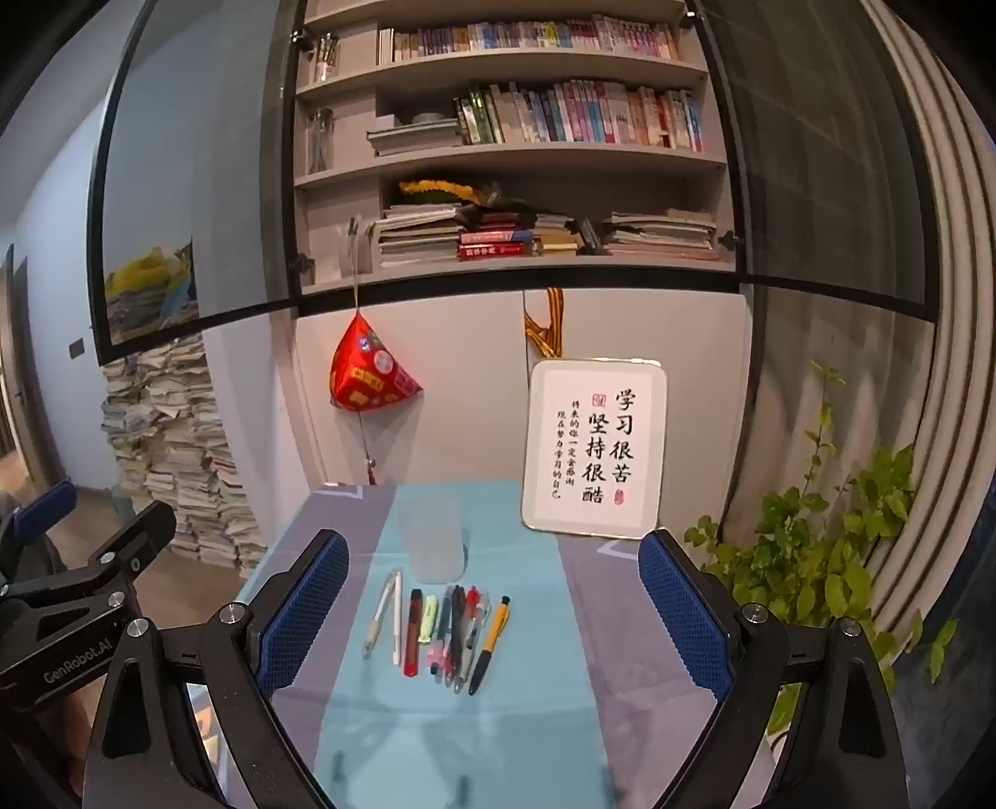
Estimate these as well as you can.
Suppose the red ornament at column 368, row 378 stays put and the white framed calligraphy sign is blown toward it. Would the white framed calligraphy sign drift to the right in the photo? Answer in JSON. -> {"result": "no"}
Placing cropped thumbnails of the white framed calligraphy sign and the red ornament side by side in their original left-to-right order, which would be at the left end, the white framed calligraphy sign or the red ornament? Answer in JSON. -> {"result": "the red ornament"}
